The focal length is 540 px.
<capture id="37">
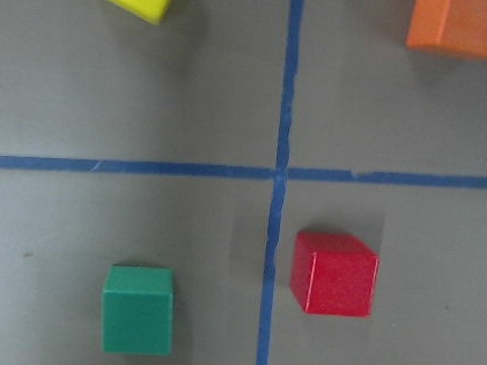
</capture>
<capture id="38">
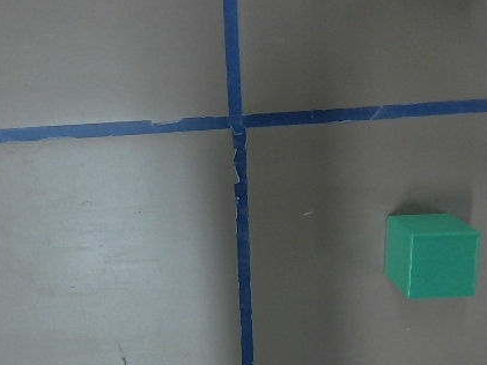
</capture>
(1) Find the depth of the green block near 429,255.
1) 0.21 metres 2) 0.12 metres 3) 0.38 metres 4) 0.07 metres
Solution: 3) 0.38 metres
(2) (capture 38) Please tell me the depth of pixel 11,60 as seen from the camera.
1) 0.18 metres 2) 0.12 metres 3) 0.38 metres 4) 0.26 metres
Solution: 3) 0.38 metres
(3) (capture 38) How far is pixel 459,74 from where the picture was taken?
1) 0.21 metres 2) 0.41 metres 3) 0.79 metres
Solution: 2) 0.41 metres
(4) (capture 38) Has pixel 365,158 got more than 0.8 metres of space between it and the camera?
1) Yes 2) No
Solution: 2) No
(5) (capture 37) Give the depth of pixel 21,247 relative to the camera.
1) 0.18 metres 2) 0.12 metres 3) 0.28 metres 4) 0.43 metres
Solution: 4) 0.43 metres
